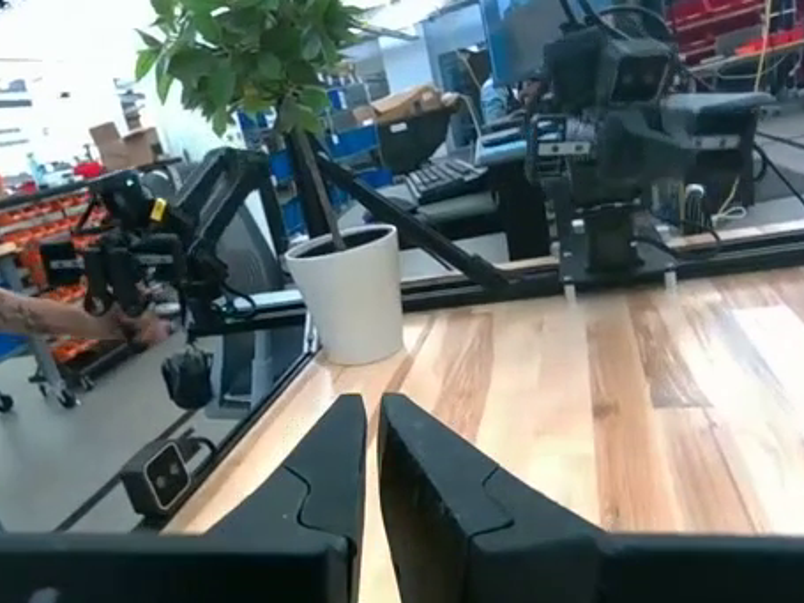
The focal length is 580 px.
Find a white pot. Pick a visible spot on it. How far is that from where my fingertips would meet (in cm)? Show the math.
Where the fingertips would meet: pixel (373, 420), depth ≈ 10.9 cm
White pot: pixel (348, 282), depth ≈ 63.6 cm
Ahead = object depth - fingertip depth = 63.6 - 10.9 = 52.7 cm
Right of the fingertips ≈ 2.4 cm
Down from the fingertips ≈ -6.3 cm
Distance = √(ahead² + right² + down²) = √(52.7² + 2.4² + (-6.3)²) = 53.1 cm
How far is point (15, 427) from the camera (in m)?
3.178
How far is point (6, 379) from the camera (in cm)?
387.2
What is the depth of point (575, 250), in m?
0.771
